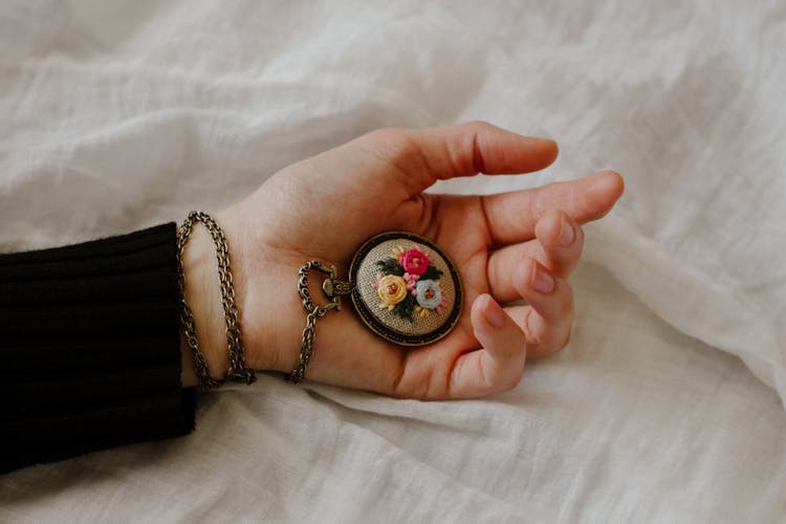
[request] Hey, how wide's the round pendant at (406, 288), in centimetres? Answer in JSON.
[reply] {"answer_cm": 4.8}
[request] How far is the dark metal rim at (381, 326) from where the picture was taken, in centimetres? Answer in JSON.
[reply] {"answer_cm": 45.3}
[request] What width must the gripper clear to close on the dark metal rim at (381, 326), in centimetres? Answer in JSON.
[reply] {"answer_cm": 4.8}
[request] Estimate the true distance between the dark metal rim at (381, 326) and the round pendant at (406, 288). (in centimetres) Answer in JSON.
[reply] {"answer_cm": 1.8}
